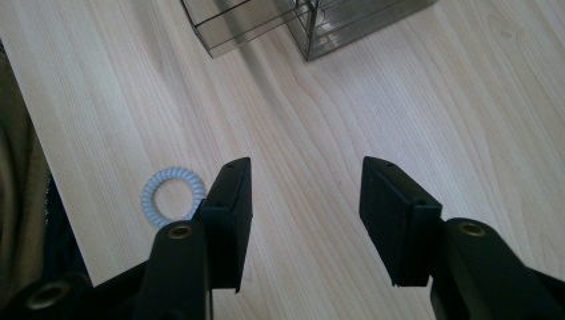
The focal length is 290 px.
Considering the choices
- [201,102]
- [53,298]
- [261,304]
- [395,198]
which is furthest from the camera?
[201,102]

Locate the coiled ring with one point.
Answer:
[168,196]

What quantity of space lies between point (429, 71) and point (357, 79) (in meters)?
0.065

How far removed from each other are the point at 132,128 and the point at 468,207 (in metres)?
0.297

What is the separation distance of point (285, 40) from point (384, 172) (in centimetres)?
20.9

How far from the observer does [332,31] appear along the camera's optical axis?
0.221m

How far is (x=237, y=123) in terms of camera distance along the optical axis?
9.92 inches

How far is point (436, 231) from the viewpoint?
0.070 meters

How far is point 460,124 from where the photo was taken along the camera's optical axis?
252 mm

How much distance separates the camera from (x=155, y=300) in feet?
0.159

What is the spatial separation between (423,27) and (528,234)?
201 mm

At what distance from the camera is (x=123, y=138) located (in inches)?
9.92

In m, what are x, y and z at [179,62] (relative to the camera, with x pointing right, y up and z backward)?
(-0.092, 0.088, -0.260)

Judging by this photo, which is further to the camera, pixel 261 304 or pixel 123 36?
pixel 123 36

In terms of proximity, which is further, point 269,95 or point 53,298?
point 269,95

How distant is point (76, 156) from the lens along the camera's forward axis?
0.821 feet

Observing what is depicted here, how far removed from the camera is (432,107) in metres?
0.254

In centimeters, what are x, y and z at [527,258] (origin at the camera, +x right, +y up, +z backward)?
(20.5, -8.2, -24.0)
